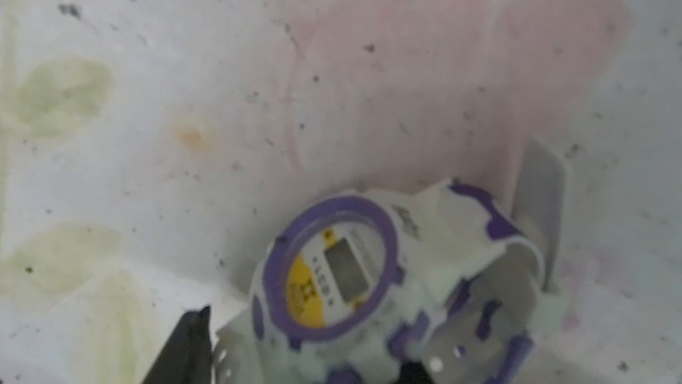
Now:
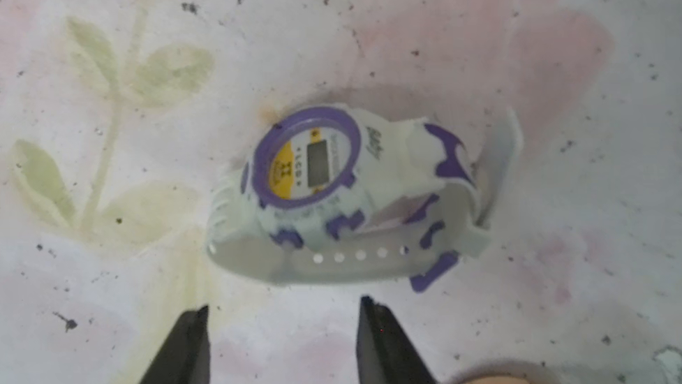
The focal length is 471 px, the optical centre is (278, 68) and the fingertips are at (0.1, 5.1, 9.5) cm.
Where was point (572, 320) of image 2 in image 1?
[581, 347]
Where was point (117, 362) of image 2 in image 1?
out of view
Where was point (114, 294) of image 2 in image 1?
[39, 349]
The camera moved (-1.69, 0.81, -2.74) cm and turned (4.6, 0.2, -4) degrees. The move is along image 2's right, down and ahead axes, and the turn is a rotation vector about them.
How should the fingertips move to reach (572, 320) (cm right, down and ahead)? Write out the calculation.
Match in image 1: (581, 347)
Lens distortion: small
With the camera's turn undone = (581, 347) rotated by (-4.6, -0.2, 4) degrees = (573, 422)
Shift in y = 422 - 320 = 102 px
Pixels from centre = 422 - 68 = 354 px
Depth = (focal length * move down - pixels from centre * move ahead) / shift = (471 * 0.81 - 354 * (-2.74)) / 102 = (381.51 - (-969.96)) / 102 = 1351.47 / 102 = 13.2 cm
Right of the camera ~ 8.3 cm
Down from the camera ~ 6.6 cm
From the fingertips = (right, down, depth) - fingertips = (8.3, 6.6, 13.2) - (0.1, 5.1, 9.5) = (8.2, 1.5, 3.7) cm
Between the fingers? no
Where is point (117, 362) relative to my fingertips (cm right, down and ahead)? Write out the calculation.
Match in image 1: out of view, so can't triangulate
Depth ~ 14.9 cm
Right of the camera ~ -5.1 cm
Down from the camera ~ 8.7 cm
From the fingertips = (right, down, depth) - fingertips = (-5.1, 8.7, 14.9) - (0.1, 5.1, 9.5) = (-5.2, 3.6, 5.4) cm
Between the fingers? no
